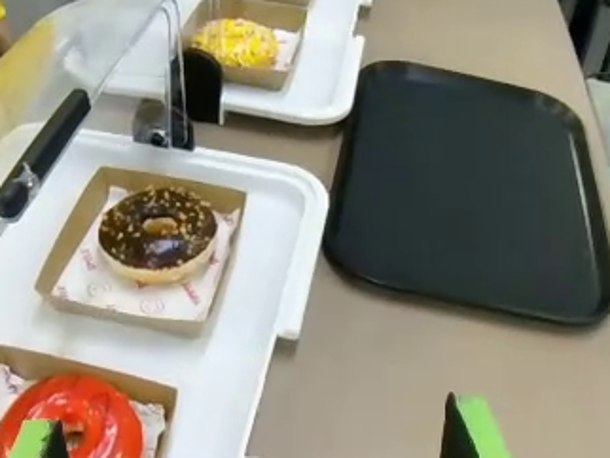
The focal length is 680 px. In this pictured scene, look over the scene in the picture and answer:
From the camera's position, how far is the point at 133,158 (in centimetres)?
58.9

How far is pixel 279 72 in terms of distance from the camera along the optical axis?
0.71 metres

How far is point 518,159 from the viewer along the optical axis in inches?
27.25

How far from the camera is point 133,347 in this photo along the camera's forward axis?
1.550 ft

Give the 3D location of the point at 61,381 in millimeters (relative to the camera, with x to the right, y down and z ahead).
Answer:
(-152, 97, 403)

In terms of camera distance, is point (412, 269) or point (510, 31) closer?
point (412, 269)

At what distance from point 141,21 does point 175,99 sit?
103 millimetres

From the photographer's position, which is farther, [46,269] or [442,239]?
[442,239]

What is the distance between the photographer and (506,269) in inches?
22.73

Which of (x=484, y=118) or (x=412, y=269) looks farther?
(x=484, y=118)

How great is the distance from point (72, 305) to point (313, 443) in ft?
0.66

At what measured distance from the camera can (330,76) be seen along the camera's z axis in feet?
2.45

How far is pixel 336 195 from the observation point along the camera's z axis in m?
0.61

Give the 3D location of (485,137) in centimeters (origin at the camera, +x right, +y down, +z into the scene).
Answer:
(19.4, -9.7, 70.9)

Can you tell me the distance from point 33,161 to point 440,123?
50.2cm

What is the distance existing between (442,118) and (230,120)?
228 millimetres

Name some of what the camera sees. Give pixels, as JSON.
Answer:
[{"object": "red donut", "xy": [72, 441]}]

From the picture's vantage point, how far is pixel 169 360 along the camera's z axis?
470 millimetres
